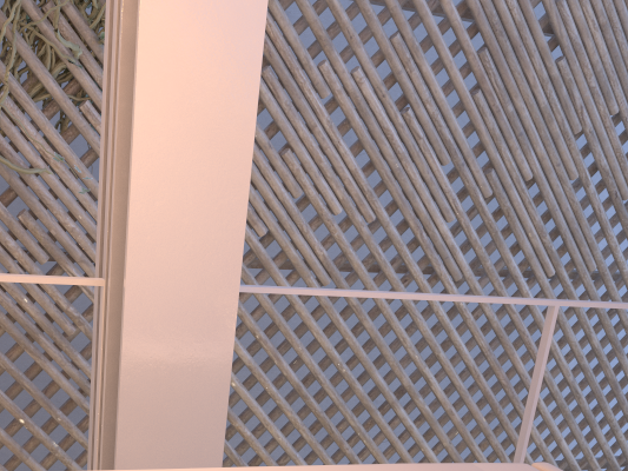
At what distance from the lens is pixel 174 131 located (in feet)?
3.97

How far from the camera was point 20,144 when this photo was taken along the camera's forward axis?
268cm

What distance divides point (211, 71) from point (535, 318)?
2.71m

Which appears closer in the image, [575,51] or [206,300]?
[206,300]

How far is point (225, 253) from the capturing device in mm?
1254

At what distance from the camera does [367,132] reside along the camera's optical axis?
3.23 meters

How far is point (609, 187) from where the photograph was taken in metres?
3.79

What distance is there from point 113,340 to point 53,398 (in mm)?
3089

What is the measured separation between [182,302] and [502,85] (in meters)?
2.41

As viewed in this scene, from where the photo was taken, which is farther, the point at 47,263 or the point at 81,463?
the point at 47,263

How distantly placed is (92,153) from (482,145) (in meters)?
1.32

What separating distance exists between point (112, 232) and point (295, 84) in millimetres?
1860

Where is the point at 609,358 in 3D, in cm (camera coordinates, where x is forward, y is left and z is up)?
(404, -118, -49)

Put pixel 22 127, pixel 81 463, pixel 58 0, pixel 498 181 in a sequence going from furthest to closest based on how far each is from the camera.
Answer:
pixel 498 181, pixel 81 463, pixel 58 0, pixel 22 127

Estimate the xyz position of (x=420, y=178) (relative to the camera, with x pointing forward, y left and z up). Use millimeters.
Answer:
(3353, -333, 160)

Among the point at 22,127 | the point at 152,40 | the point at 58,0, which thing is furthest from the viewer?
the point at 58,0

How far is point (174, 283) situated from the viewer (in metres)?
1.23

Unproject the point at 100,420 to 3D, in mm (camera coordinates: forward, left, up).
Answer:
(1309, 291, -244)

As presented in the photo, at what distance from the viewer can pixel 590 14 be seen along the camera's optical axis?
3596 mm

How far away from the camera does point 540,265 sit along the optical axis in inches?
145

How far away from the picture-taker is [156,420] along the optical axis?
124cm

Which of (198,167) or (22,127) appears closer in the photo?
(198,167)

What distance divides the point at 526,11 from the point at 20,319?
6.10 ft
